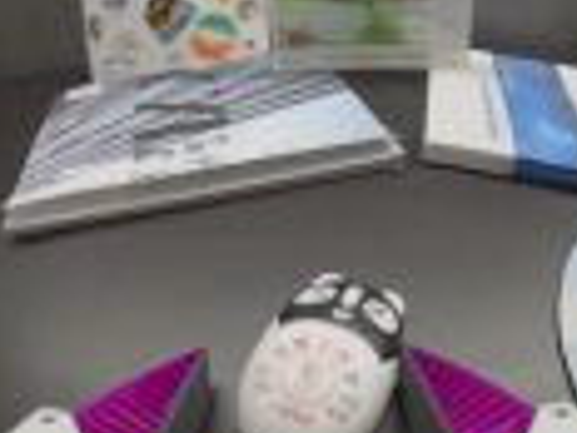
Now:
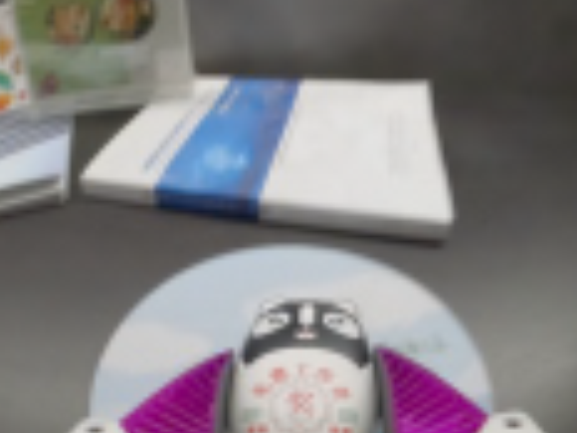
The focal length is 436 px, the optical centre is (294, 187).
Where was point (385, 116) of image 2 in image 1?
out of view
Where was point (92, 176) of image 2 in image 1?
[438, 141]
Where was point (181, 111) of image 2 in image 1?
[474, 81]
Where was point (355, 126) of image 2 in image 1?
out of view
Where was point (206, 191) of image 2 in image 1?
[563, 164]
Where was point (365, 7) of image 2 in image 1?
out of view
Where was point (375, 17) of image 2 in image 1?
out of view
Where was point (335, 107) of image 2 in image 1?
out of view
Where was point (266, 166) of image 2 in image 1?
out of view
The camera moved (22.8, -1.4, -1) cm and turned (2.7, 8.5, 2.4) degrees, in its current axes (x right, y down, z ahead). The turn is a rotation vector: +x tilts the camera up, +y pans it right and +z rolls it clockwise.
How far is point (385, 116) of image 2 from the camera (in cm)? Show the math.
Match in image 1: out of view, so can't triangulate
Estimated depth ≈ 43.4 cm
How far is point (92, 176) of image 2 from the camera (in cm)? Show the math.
Match in image 1: (438, 141)
Lens distortion: too large to triangulate
Estimated depth ≈ 33.8 cm
